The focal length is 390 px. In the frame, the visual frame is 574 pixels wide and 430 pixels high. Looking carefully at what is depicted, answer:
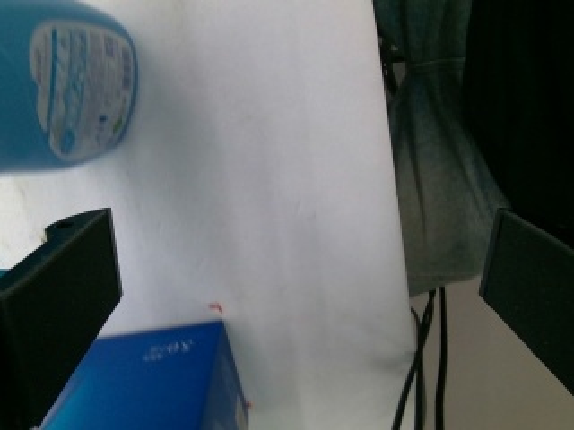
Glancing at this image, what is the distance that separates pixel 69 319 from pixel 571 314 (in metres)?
0.10

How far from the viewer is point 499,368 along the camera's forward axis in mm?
1126

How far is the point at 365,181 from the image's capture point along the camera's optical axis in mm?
272

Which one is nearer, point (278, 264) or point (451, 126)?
point (278, 264)

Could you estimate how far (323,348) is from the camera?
0.31 metres

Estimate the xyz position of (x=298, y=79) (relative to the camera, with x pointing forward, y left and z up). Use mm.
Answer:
(251, -7, 87)

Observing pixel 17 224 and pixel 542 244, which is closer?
pixel 542 244

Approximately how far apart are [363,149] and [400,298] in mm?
118

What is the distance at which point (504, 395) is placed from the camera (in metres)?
1.15

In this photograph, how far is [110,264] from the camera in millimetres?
93

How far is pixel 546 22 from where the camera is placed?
0.950 feet

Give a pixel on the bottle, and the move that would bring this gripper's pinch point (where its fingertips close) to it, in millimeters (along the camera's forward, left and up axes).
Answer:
(0, 92), offset (13, 101, 50)

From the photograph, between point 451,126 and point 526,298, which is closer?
point 526,298

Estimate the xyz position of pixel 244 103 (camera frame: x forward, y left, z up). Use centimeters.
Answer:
(25.4, 2.8, 7.3)

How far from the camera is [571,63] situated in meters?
0.29

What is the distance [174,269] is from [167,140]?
0.312 ft

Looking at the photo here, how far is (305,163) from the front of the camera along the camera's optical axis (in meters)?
0.27

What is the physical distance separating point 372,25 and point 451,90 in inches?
6.82
